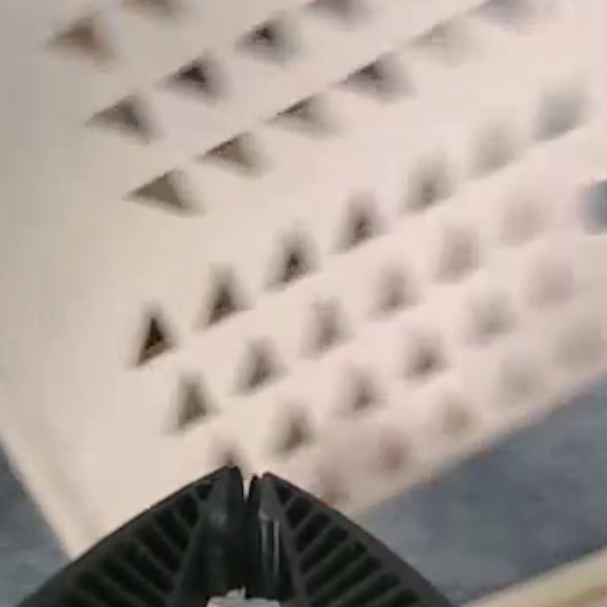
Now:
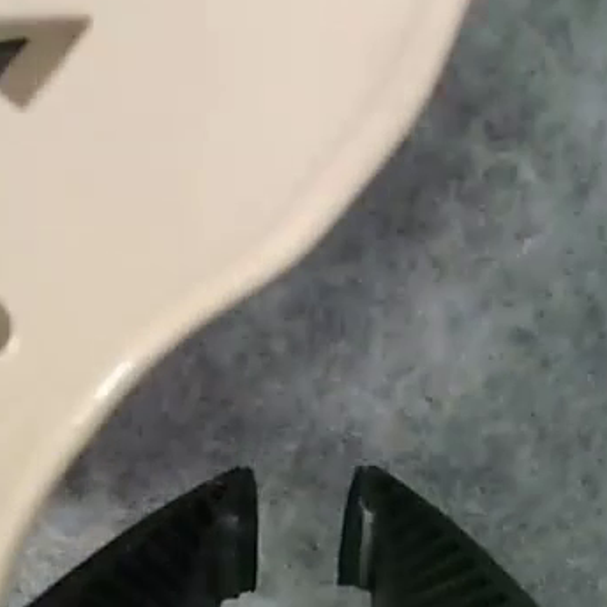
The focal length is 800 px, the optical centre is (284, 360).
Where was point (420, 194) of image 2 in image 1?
hidden
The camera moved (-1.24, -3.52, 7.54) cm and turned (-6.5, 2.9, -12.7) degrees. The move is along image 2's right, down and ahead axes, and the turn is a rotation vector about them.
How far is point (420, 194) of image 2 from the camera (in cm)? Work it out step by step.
Match in image 1: hidden, so can't triangulate
Estimated depth ≈ 16.5 cm
